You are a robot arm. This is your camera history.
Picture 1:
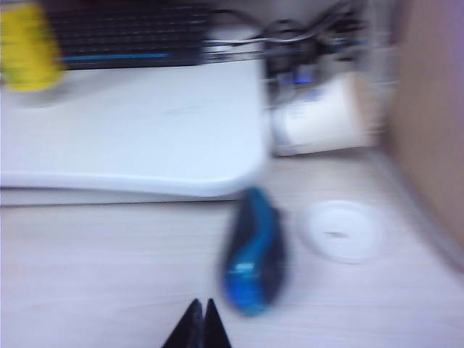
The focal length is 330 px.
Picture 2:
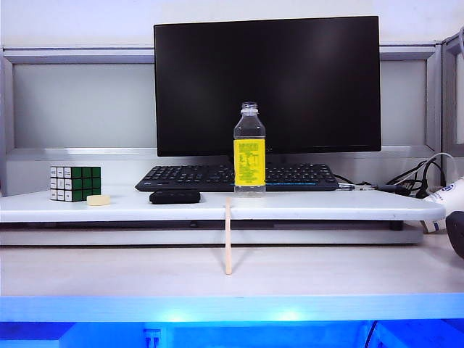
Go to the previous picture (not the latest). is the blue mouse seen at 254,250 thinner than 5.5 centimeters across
Yes

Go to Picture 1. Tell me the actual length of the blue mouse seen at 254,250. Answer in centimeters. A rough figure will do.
8

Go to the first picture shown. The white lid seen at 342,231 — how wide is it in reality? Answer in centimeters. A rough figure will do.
7

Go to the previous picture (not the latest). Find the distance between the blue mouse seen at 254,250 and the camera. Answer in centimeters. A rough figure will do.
21

